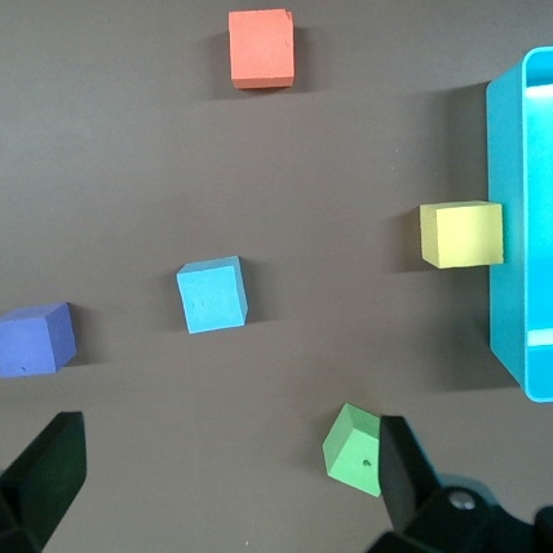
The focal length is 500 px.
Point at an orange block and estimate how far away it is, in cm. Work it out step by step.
Location: (262, 48)
Opposite edges: (229, 51), (293, 48)
Size in pixels = √((293 − 229)² + (51 − 48)²) = 64 px
Real size ≈ 6.0 cm
Depth = focal length × real size / size in pixels = 500 × 6.0 / 64 = 46.9 cm
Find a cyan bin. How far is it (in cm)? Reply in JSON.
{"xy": [511, 230], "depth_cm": 47.9}
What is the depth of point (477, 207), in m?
0.48
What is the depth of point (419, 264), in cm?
55.1
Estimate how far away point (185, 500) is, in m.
0.60
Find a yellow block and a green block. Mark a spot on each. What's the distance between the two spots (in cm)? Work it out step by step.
Yellow block: at (459, 234), depth ≈ 48.4 cm
Green block: at (354, 451), depth ≈ 52.1 cm
Gap across the image ≈ 24.5 cm
Depth gap = 52.1 − 48.4 = 3.7 cm
Total distance = √(gap across the image² + depth gap²) = √(24.5² + 3.7²) = 24.8 cm
